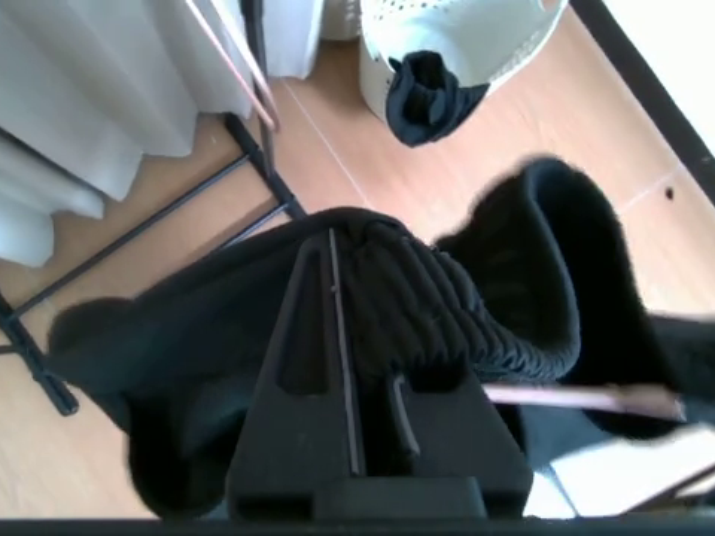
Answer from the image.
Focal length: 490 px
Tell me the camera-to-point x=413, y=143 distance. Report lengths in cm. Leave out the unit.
112
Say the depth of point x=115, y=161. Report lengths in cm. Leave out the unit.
104
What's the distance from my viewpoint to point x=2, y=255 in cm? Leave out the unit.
99
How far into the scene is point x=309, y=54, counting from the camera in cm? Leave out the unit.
119
